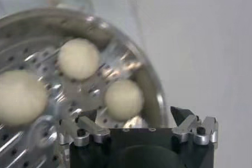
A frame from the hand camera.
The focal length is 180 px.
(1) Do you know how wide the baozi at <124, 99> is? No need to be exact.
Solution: 7cm.
